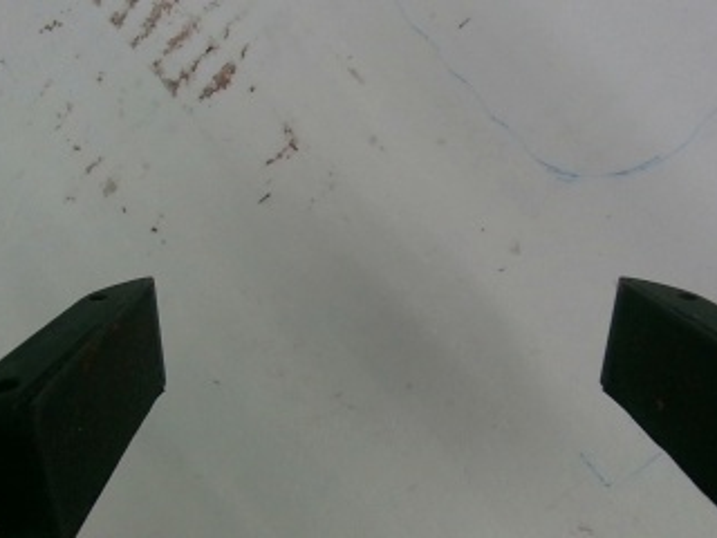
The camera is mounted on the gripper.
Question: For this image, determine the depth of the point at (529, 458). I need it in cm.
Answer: 16.4 centimeters.

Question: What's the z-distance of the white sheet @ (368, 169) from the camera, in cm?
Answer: 16.5 centimeters.

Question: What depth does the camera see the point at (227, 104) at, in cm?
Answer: 16.8 centimeters.

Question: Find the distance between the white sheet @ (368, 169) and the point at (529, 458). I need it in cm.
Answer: 11.0 centimeters.

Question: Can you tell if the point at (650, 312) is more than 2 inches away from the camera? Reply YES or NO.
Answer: YES.

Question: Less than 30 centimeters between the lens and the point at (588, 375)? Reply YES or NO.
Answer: YES.

